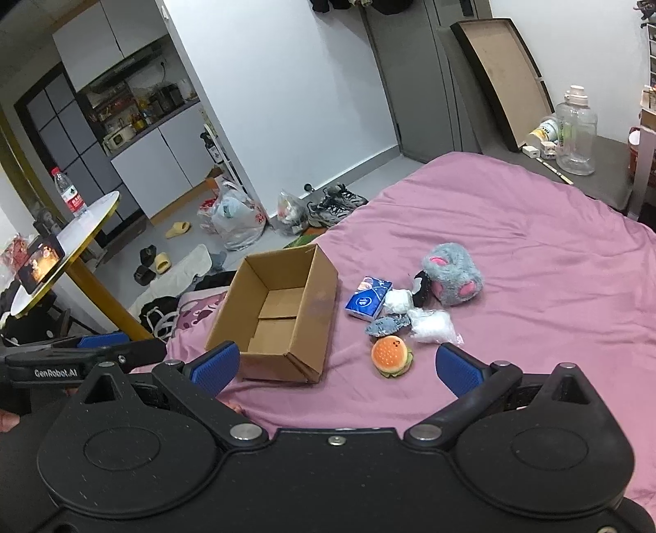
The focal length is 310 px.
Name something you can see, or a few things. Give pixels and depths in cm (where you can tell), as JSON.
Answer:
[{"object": "grey furry plush", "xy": [453, 280], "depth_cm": 40.1}, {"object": "blue tissue pack", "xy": [367, 297], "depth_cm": 48.2}, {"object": "burger plush", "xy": [391, 356], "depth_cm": 38.6}, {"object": "clear white bag", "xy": [432, 324]}, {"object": "bottle", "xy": [68, 194]}]

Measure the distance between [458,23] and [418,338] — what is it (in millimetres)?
810

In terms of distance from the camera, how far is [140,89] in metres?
1.978

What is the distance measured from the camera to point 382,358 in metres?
0.390

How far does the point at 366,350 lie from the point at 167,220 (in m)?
2.411

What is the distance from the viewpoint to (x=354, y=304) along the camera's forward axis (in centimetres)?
48.3

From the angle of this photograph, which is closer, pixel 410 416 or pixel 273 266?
pixel 410 416

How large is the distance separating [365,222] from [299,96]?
3.457 ft

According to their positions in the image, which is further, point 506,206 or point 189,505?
point 506,206

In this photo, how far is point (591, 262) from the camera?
0.376m

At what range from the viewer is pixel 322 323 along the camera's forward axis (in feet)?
1.468

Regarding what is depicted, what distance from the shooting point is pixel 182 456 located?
0.147ft

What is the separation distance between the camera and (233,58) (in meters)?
1.072

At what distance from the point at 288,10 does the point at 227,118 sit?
0.620 meters

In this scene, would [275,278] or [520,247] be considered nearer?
[520,247]

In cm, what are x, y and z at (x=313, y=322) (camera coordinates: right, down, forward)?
(-3.2, 7.3, 43.0)

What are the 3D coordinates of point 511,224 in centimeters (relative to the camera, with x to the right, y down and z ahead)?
(32.6, -8.5, 50.1)

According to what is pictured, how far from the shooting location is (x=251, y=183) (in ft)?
4.781
